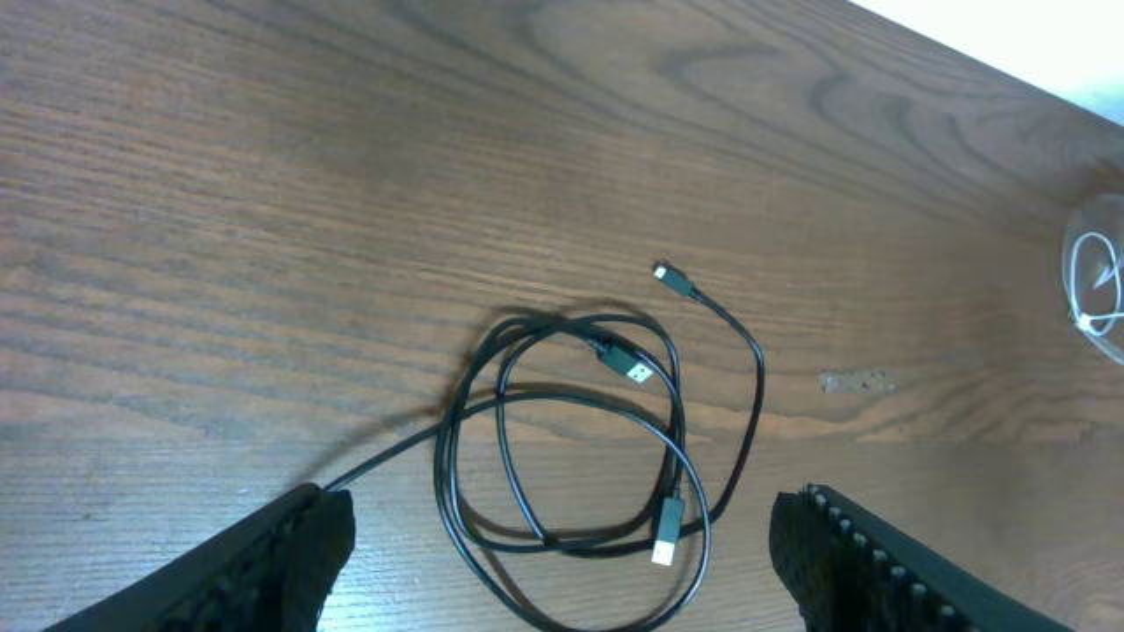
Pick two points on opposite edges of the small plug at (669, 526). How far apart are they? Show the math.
True size ≈ 4.0 cm
Opposite edges: (661, 564), (675, 499)
Size in pixels = √((675 − 661)² + (564 − 499)²) = 66 px
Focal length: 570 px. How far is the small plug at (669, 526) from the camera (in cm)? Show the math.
Distance = focal length × true size / size in pixels = 570 × 4.0 / 66 = 34.5 cm
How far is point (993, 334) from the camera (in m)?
0.516
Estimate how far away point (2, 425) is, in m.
0.230
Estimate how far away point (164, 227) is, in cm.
25.6
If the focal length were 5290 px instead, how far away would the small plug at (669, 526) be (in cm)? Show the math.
Distance = focal length × true size / size in pixels = 5290 × 4.0 / 66 = 320.6 cm
